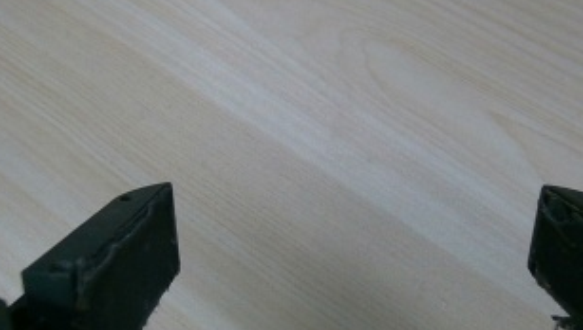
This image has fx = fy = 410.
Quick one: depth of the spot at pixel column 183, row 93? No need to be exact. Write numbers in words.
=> twenty centimetres
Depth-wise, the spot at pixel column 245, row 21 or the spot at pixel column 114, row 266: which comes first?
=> the spot at pixel column 114, row 266
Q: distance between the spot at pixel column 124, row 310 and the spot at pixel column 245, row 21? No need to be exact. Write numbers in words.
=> seventeen centimetres
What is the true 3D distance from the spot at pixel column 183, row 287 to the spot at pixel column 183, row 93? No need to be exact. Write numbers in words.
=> nine centimetres
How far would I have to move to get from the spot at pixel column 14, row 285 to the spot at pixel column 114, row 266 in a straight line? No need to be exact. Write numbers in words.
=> thirteen centimetres
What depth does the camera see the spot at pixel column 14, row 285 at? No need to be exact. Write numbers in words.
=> seventeen centimetres
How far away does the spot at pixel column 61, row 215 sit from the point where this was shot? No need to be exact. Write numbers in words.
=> eighteen centimetres
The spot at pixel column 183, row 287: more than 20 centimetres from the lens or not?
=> no
